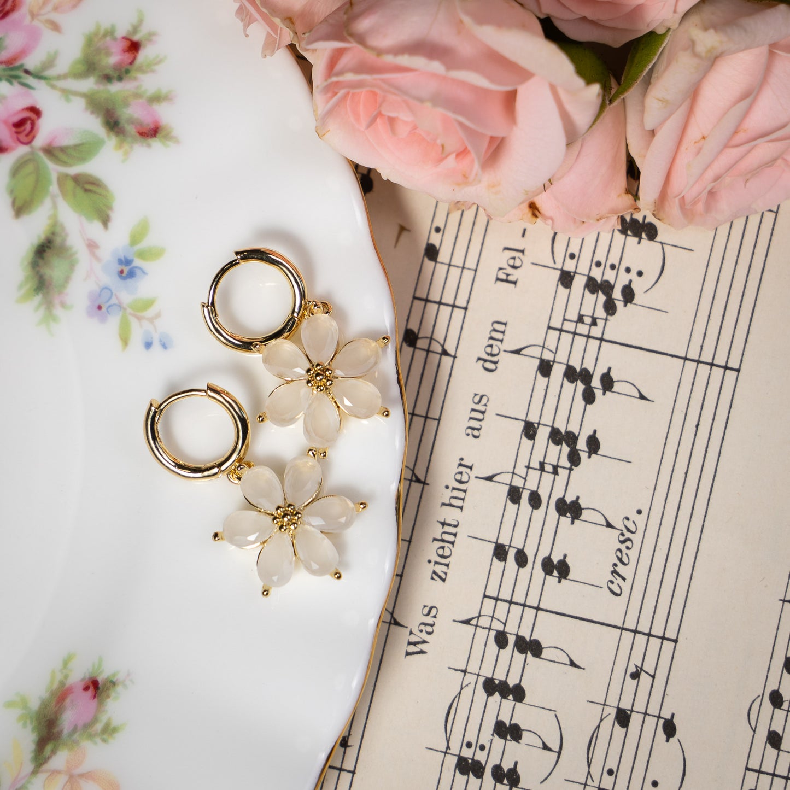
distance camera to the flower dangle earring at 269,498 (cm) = 13.5
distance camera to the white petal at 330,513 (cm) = 13.4
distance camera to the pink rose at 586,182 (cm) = 12.8
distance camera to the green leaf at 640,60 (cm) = 12.0
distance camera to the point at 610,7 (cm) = 11.3
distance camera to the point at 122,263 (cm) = 13.9
